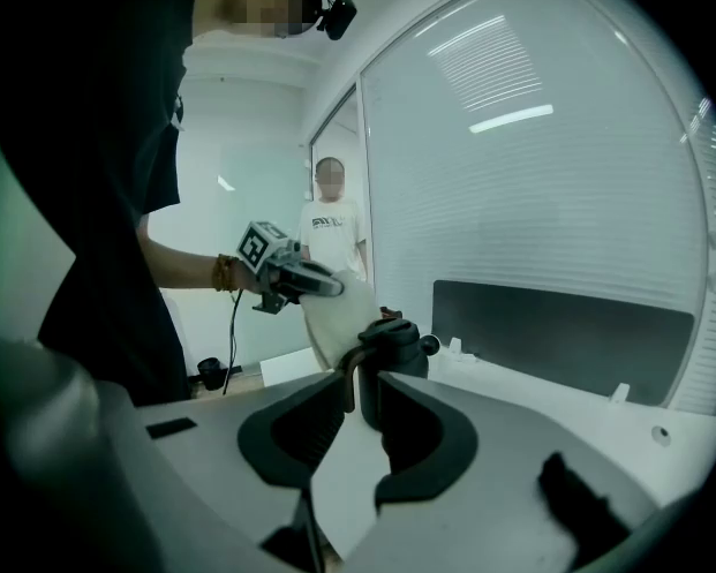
Farther one, the spot at pixel x=475, y=352 or the spot at pixel x=242, y=179?
Answer: the spot at pixel x=242, y=179
Estimate how far from the lens the spot at pixel x=251, y=148 is. Round it.
Answer: 1.32 metres
From the spot at pixel x=344, y=279, how far is the spot at pixel x=251, y=148? Round it.
Answer: 2.03 metres
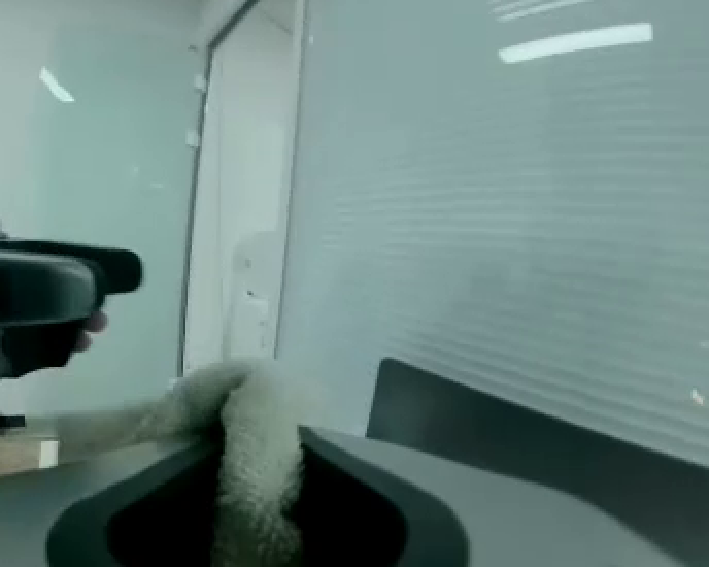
Farther one, the spot at pixel x=495, y=205 or the spot at pixel x=281, y=13?
Answer: the spot at pixel x=281, y=13
Estimate how far from the lens the spot at pixel x=454, y=287 is. Round it.
Answer: 0.54 metres
From the spot at pixel x=495, y=205, how far is the spot at pixel x=79, y=215? Round it.
Answer: 1.74 metres
